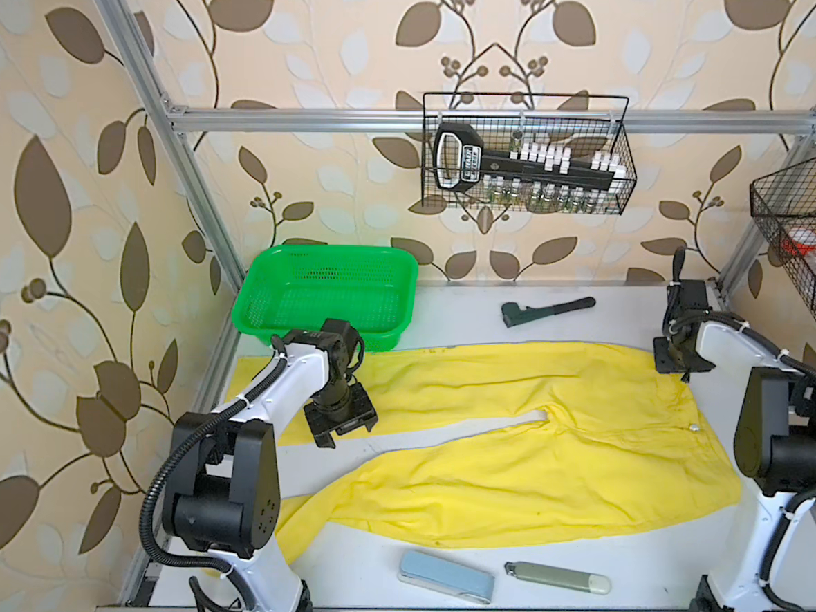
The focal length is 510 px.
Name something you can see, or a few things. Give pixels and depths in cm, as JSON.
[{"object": "dark green pipe wrench", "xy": [512, 314], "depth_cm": 116.0}, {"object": "blue grey sharpening block", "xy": [420, 566], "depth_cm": 78.4}, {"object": "pale green utility knife", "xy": [598, 583], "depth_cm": 79.9}]
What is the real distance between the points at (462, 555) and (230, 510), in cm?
47.0
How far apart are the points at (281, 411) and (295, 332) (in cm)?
16.5
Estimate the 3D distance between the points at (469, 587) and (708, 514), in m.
0.43
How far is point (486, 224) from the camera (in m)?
1.13
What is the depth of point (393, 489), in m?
0.91
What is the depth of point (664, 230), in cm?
114.0
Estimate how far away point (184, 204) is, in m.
1.05
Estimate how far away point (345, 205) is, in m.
1.09
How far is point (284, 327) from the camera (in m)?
1.15
